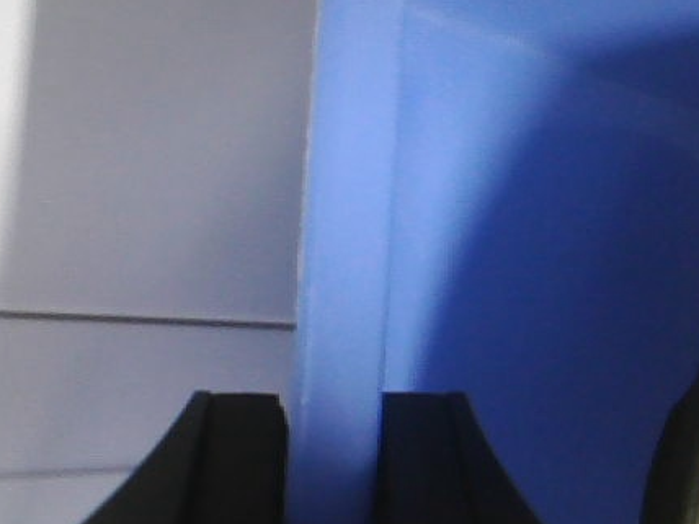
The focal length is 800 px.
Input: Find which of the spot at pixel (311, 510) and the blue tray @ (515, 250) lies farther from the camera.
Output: The blue tray @ (515, 250).
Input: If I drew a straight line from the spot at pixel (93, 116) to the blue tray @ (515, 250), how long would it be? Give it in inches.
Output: 4.3 inches.
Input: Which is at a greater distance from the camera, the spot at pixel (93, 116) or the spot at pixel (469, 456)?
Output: The spot at pixel (93, 116).
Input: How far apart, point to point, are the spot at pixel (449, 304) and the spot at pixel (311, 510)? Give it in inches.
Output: 3.9 inches.
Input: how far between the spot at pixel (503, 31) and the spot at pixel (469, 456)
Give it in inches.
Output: 4.5 inches.
